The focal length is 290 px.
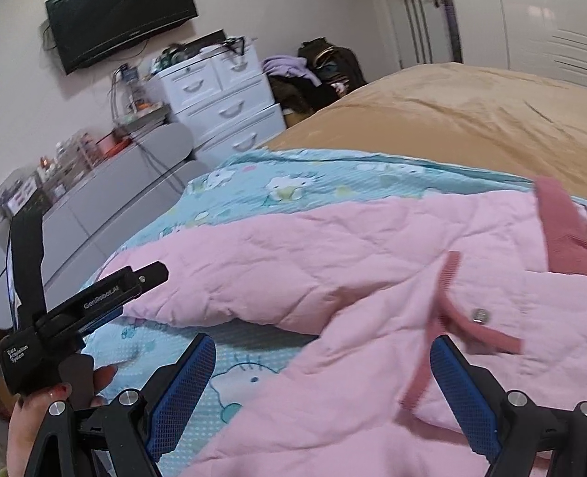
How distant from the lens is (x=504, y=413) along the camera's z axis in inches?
2.02

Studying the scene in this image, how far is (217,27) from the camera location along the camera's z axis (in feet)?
4.485

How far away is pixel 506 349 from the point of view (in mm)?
144

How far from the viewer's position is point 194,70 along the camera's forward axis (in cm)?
110.6

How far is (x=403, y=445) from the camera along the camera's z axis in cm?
14.3

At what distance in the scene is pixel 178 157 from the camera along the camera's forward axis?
1114 millimetres

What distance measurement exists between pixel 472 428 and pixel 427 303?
0.166 m

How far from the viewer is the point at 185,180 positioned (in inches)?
45.64

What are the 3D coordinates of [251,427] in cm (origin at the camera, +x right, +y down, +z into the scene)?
(-3.4, 13.4, 17.2)

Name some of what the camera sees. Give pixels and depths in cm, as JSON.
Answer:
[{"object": "snap", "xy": [480, 316], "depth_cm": 16.9}, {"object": "tan blanket", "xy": [489, 112], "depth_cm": 54.7}, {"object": "dark pink collar", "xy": [560, 239], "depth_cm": 19.5}, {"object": "pink quilted jacket", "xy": [372, 421], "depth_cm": 16.3}]

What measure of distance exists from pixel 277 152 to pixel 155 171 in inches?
28.01

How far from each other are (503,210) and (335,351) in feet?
0.772

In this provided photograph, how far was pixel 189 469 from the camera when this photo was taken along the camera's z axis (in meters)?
0.157

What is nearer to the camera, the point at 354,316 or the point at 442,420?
the point at 442,420

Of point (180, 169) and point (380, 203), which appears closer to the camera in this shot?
point (380, 203)

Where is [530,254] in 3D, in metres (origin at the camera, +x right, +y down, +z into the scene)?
(0.229, 0.011, 0.210)

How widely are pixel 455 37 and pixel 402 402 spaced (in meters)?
2.725

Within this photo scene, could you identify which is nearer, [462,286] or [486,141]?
[462,286]
